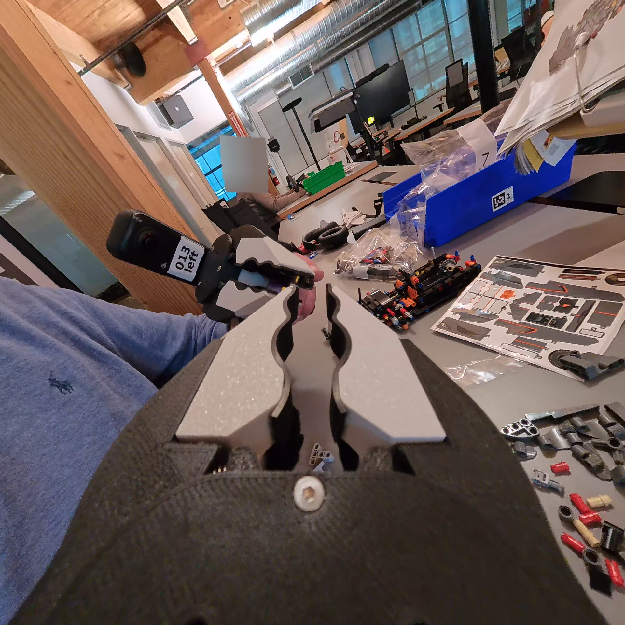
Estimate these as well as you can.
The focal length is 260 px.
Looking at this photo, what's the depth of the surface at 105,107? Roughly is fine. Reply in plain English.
I'd say 3.3 meters.
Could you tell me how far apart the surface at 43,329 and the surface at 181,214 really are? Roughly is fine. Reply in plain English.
Estimated: 4.6 meters.
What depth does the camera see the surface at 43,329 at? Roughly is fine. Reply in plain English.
0.3 meters, roughly.
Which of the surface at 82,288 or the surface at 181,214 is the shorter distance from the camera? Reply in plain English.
The surface at 82,288 is the nearer one.
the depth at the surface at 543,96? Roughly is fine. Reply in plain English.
About 0.3 meters.
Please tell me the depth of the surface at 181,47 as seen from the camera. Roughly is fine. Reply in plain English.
Looks like 3.9 meters.
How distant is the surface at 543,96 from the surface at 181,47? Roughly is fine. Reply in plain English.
It comes to 5.6 meters.
